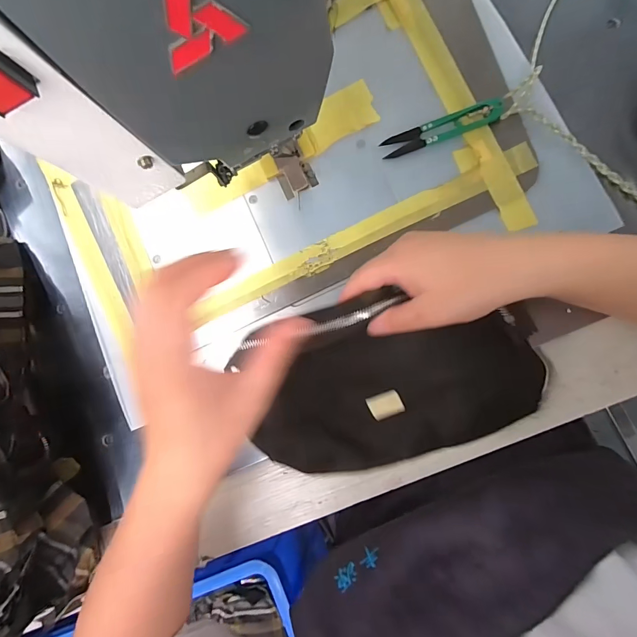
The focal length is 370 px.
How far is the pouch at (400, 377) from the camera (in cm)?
30.3
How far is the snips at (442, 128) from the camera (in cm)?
32.9
